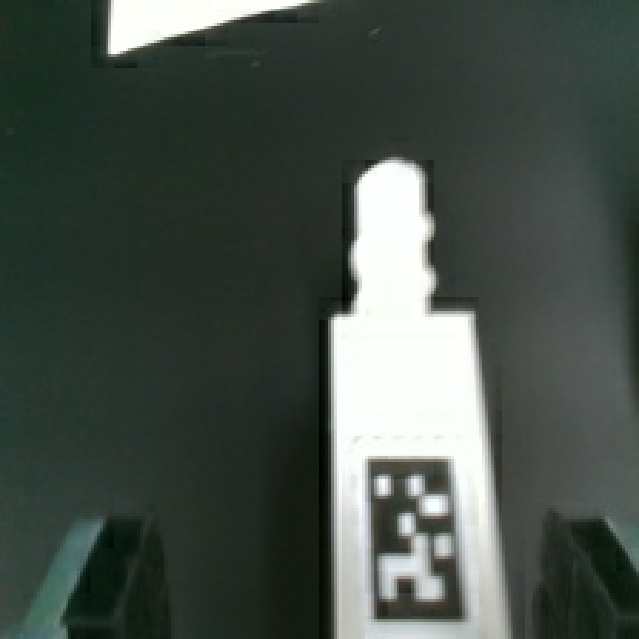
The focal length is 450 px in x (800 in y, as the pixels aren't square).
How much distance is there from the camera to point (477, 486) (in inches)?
3.95

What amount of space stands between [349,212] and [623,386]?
0.094 metres

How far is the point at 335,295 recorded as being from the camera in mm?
156

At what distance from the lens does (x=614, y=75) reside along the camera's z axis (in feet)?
0.579

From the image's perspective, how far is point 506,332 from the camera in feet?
0.487

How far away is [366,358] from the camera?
111 mm

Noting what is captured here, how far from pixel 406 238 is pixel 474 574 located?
5.3 centimetres

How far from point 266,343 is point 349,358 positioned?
0.161 feet

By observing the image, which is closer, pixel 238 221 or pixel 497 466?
pixel 497 466

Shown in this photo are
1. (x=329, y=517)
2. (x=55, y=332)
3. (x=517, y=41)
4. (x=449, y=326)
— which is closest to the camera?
(x=449, y=326)

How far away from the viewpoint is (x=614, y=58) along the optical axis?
179 mm

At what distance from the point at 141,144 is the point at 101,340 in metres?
0.050

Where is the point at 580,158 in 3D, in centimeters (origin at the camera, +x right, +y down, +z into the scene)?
(9.4, -3.2, 16.6)

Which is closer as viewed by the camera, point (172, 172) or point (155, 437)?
point (155, 437)

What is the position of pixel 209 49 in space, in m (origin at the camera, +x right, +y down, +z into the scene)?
(-0.049, -0.064, 0.194)

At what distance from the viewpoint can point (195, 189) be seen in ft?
0.569

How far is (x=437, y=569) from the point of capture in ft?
0.314
